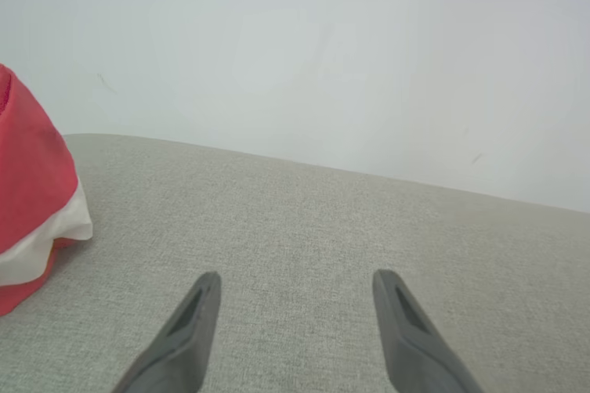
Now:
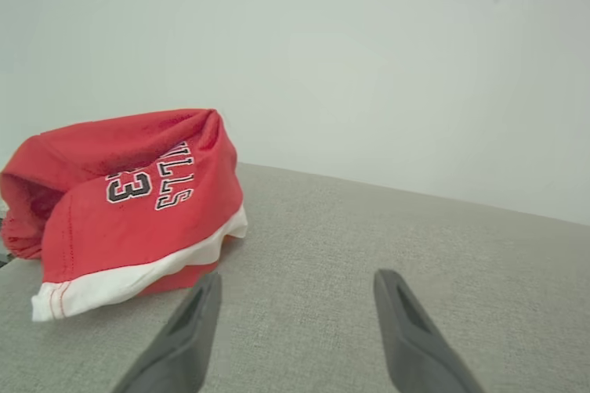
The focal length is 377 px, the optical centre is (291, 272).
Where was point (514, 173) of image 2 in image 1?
[435, 143]
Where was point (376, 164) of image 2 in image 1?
[289, 134]
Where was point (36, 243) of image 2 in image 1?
out of view
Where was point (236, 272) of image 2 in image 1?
[72, 289]
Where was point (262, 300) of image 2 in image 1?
[103, 328]
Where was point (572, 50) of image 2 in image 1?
[491, 6]
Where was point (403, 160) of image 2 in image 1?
[319, 130]
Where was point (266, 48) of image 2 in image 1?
out of view
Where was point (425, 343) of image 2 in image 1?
on the gripper
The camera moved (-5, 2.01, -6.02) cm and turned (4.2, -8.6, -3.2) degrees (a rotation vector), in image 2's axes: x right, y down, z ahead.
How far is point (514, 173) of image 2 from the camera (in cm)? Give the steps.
Match in image 1: (435, 143)
Lens distortion: small
With the camera's turn undone = (435, 143) rotated by (-4.2, 8.6, 3.2) degrees = (507, 175)
Disparity in x = 507 - 514 = -7 px, too small to triangulate
Depth by eye ≈ 59.4 cm
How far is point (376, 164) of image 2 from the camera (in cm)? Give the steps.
Match in image 1: (289, 134)
Lens distortion: small
With the camera's turn undone = (289, 134) rotated by (-4.2, 8.6, 3.2) degrees = (352, 165)
Disparity in x = 352 - 376 = -24 px
Pixels from centre = 352 - 291 = 61 px
Depth = (focal length * move right - pixels from centre * move ahead) / disparity = (377 * (-5) - 61 * (-6.02)) / (-24) = (-1885 - (-367.22)) / (-24) = -1517.78 / (-24) = 63.2 cm
